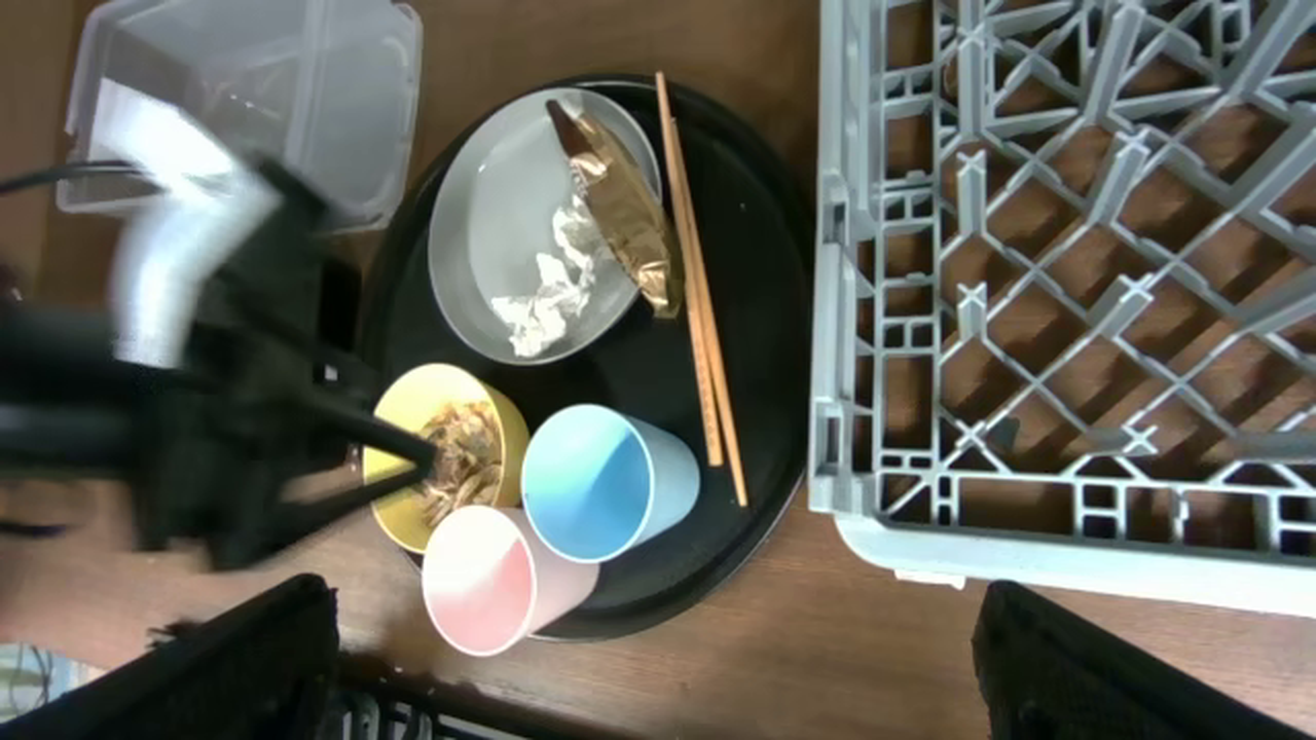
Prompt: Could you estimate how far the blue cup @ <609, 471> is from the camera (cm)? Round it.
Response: The depth is 37 centimetres.

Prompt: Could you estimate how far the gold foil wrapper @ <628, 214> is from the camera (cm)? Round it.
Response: The depth is 40 centimetres.

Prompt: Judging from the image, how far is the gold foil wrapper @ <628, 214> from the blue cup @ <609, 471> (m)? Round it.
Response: My estimate is 0.15 metres.

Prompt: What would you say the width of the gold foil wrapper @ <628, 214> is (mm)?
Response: Looks like 38 millimetres.

